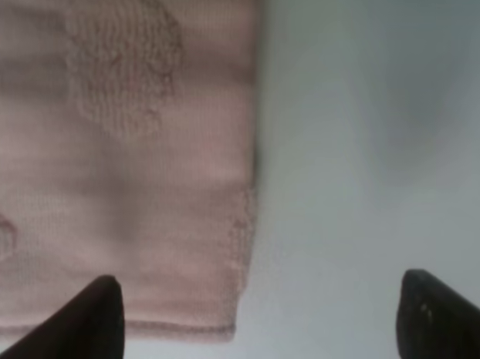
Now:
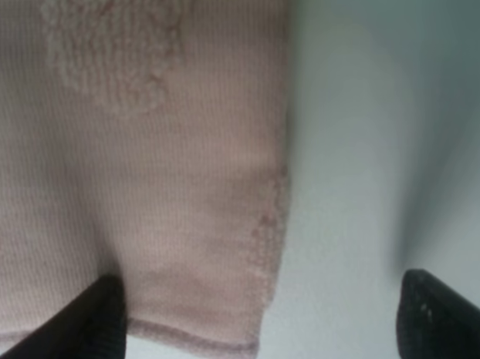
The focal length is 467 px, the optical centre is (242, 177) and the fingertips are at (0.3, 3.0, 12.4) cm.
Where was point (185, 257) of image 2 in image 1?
[171, 258]
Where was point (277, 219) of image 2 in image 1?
[247, 222]
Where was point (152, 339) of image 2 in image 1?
[144, 334]
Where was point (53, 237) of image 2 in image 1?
[61, 239]
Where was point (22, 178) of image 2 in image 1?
[41, 188]
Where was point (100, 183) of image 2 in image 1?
[103, 194]
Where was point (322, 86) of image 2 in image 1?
[282, 119]
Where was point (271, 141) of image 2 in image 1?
[241, 160]
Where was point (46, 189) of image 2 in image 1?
[60, 198]
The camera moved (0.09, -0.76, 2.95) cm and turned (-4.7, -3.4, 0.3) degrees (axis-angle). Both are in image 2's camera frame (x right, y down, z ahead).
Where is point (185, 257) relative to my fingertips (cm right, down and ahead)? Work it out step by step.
Same point in image 1: (171, 258)
Lens distortion: small
Without the rotation = (171, 258) rotated by (4.7, 3.4, -0.3) degrees = (200, 219)
Parallax in y = 219 - 257 = -38 px
Pixels from centre = 219 - 177 = 42 px
Depth = (focal length * move down - pixels from centre * move ahead) / parallax = (467 * (-0.76) - 42 * 2.95) / (-38) = (-354.92 - 123.9) / (-38) = -478.82 / (-38) = 12.6 cm
Right of the camera = (x - centre x) * depth / focal length = (185 - 242) * 12.6 / 467 = -1.5 cm
Down from the camera = (y - centre y) * depth / focal length = (257 - 177) * 12.6 / 467 = 2.2 cm
From the fingertips = (right, down, depth) - fingertips = (-1.5, 2.2, 12.6) - (0.3, 3.0, 12.4) = (-1.8, -0.8, 0.2) cm
If I closed now, would that point be between the fingertips? maybe
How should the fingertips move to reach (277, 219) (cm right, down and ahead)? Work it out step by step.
Same point in image 1: (247, 222)
Lens distortion: small
Without the rotation = (247, 222) rotated by (4.7, 3.4, -0.3) degrees = (275, 184)
Parallax in y = 184 - 219 = -35 px
Pixels from centre = 184 - 177 = 7 px
Depth = (focal length * move down - pixels from centre * move ahead) / parallax = (467 * (-0.76) - 7 * 2.95) / (-35) = (-354.92 - 20.65) / (-35) = -375.57 / (-35) = 10.7 cm
Right of the camera = (x - centre x) * depth / focal length = (277 - 242) * 10.7 / 467 = 0.8 cm
Down from the camera = (y - centre y) * depth / focal length = (219 - 177) * 10.7 / 467 = 1.0 cm
From the fingertips = (right, down, depth) - fingertips = (0.8, 1.0, 10.7) - (0.3, 3.0, 12.4) = (0.5, -2.0, -1.7) cm
If I closed now, would that point be between the fingertips? no
